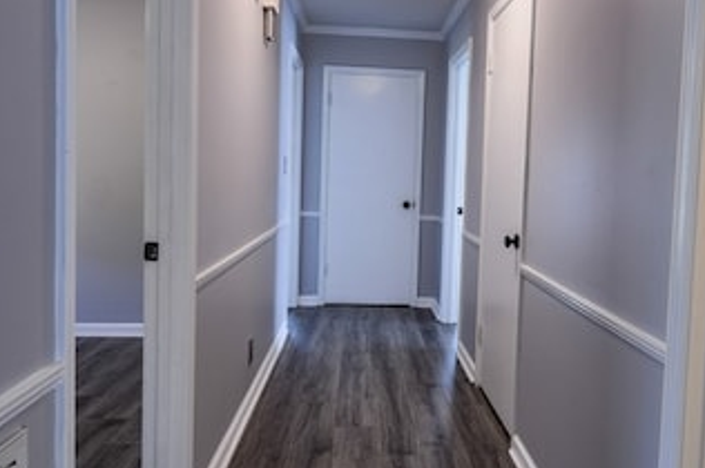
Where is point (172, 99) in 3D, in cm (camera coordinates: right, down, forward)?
(-52, -40, 186)

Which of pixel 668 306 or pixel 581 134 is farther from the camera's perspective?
pixel 581 134

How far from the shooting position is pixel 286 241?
4.64 metres

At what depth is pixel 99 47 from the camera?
4.35m

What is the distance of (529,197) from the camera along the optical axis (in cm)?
249

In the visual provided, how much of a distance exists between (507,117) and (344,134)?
259cm

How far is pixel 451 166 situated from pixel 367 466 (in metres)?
2.98

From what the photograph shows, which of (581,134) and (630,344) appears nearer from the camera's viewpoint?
(630,344)

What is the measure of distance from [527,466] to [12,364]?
196cm

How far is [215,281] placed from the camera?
2.27 metres

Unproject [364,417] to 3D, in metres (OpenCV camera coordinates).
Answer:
(0.08, 0.90, 3.03)

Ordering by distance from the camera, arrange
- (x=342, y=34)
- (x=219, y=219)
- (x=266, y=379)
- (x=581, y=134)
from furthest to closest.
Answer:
(x=342, y=34) > (x=266, y=379) > (x=219, y=219) > (x=581, y=134)

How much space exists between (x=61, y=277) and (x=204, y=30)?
45.2 inches

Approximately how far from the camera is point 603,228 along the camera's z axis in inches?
67.3

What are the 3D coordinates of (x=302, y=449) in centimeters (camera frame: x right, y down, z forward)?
(-20, 92, 269)

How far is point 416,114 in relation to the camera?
17.4ft

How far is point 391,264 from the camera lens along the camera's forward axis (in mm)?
5466

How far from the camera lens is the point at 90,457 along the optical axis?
2.63 m

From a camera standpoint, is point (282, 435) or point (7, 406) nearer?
point (7, 406)

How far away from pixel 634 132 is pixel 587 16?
555 millimetres

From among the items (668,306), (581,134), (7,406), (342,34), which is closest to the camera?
(7,406)

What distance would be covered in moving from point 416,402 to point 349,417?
414mm

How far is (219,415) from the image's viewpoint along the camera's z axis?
8.07 feet
